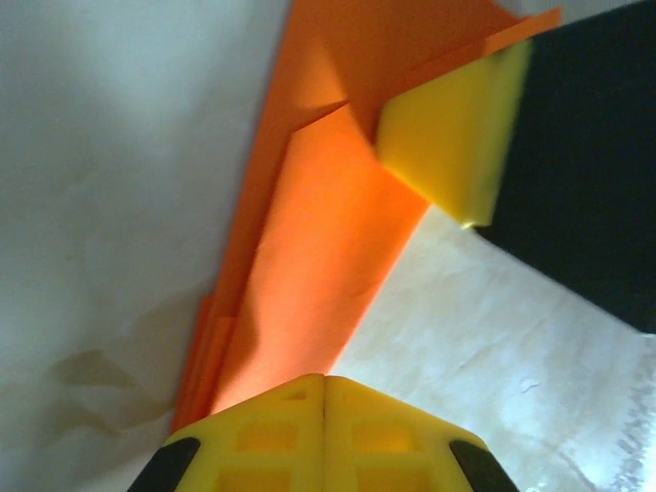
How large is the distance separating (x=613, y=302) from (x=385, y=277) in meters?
0.057

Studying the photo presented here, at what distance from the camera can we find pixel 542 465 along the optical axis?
210 mm

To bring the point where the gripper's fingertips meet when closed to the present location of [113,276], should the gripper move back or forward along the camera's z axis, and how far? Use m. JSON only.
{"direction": "back", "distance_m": 0.017}

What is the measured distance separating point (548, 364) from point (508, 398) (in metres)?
0.031

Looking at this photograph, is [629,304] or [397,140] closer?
[629,304]

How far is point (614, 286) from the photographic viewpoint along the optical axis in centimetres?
6.8

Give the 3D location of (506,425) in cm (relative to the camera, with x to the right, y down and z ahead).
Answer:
(8.3, 7.9, 17.9)

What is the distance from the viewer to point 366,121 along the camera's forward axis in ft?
0.330

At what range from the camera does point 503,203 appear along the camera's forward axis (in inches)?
2.90

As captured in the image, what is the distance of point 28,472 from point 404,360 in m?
0.099

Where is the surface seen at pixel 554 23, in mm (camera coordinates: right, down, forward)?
(78, -76, 134)

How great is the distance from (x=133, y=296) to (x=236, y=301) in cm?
2.2

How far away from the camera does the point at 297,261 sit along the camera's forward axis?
9.8 cm

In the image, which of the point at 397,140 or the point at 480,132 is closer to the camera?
the point at 480,132

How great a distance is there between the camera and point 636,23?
0.199ft

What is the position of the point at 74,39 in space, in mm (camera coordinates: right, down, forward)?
(-41, -35, 66)

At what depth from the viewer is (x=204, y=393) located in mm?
92

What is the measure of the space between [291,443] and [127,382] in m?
0.037

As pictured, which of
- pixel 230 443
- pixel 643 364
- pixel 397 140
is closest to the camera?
pixel 230 443

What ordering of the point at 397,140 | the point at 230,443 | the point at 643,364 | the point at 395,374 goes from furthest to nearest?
the point at 643,364 → the point at 395,374 → the point at 397,140 → the point at 230,443

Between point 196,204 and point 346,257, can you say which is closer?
point 196,204

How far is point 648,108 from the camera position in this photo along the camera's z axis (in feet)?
0.201

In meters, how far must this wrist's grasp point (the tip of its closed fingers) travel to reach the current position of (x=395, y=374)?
0.042

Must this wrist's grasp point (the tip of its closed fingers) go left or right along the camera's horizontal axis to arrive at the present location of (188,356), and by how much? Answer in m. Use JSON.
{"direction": "left", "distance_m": 0.030}

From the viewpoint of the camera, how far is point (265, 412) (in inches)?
2.83

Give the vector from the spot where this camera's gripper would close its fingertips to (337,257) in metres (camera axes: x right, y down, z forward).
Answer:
(0.003, -0.032, 0.011)

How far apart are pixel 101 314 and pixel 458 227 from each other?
0.340 feet
